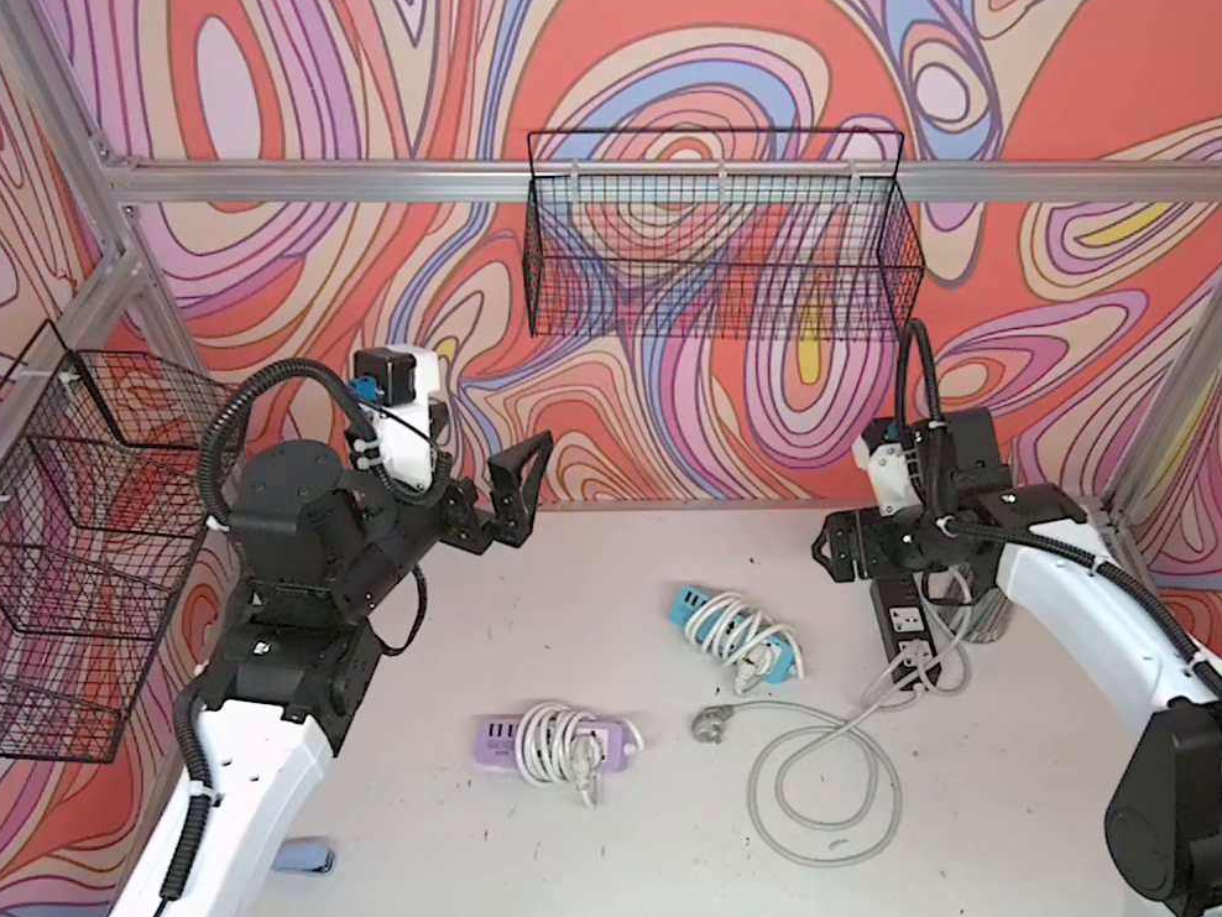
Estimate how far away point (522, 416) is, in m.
1.154
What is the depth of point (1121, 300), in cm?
104.1
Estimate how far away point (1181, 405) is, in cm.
111.7
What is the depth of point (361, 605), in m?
0.575
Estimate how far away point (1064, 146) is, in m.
0.917
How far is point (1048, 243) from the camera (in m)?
0.995
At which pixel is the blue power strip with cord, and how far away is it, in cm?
(758, 652), 99.6 cm
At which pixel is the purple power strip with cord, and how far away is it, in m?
(551, 743), 0.925 m
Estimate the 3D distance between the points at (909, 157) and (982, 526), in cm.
47.4
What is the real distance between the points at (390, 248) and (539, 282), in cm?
19.7
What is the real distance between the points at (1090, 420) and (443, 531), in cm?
91.7
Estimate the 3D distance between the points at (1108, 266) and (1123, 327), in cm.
9.0
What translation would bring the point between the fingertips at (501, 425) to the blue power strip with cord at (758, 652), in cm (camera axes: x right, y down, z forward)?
23.2, 19.2, 31.0
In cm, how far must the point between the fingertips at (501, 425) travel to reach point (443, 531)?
11.0
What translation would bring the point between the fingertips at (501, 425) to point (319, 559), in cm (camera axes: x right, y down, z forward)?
-7.8, 10.8, -16.4
